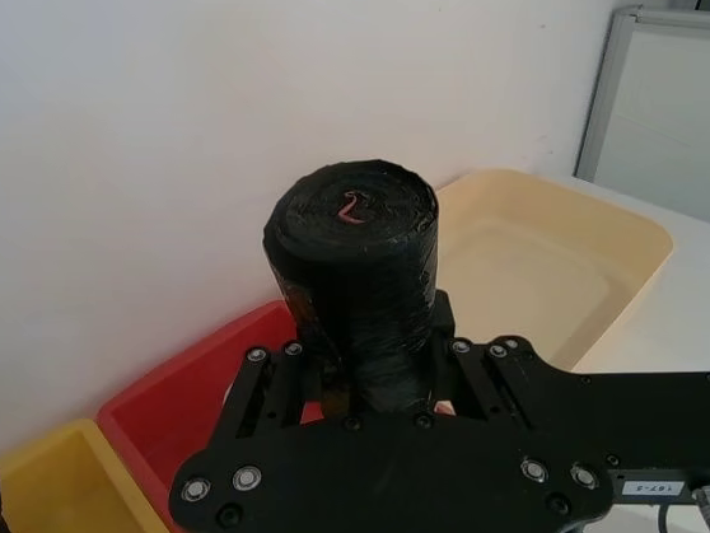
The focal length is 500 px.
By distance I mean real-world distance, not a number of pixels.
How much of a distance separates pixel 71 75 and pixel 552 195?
539 millimetres

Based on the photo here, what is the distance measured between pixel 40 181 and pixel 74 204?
26mm

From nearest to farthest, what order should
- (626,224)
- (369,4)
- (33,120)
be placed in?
(33,120)
(369,4)
(626,224)

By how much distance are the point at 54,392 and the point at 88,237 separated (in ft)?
0.398

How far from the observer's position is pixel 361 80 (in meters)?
0.478

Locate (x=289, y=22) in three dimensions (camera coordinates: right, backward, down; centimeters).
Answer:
(-5.2, -39.5, -19.5)

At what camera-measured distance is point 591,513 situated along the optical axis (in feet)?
0.317

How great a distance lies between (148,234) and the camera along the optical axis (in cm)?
37.8

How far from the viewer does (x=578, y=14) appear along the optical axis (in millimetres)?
770

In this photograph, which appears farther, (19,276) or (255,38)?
(255,38)

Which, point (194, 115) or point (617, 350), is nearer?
point (194, 115)

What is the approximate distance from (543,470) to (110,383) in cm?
38.5

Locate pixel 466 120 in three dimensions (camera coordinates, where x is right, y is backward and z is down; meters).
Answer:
(0.145, -0.643, -0.190)

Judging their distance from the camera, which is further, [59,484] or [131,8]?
[59,484]

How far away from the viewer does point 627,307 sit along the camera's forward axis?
501 mm

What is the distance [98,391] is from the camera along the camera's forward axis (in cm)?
39.9

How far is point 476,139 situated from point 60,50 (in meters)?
0.519

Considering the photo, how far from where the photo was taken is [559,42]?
2.477 ft

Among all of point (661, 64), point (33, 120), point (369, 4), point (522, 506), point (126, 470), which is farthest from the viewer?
point (661, 64)

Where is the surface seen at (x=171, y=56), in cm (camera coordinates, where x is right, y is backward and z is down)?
(-12.5, -33.9, -14.3)

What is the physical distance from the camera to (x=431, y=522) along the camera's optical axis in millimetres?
94

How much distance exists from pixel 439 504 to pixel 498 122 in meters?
0.689

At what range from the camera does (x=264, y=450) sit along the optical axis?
0.114 meters
